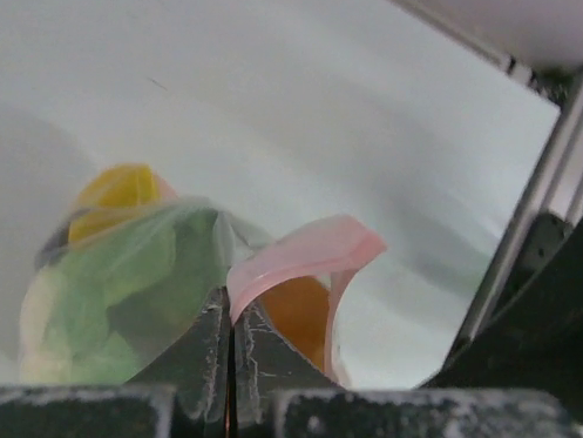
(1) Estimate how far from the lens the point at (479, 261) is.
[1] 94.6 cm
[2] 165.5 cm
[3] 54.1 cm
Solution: 3
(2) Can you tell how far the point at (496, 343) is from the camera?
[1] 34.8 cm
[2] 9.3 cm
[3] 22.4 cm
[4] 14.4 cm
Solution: 4
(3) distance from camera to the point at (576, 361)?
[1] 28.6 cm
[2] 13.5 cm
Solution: 2
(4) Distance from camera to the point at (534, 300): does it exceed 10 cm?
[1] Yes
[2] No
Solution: 1
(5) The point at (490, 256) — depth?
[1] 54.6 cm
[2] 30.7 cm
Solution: 1
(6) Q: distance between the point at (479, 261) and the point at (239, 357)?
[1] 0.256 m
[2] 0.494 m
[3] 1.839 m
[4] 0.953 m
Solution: 2
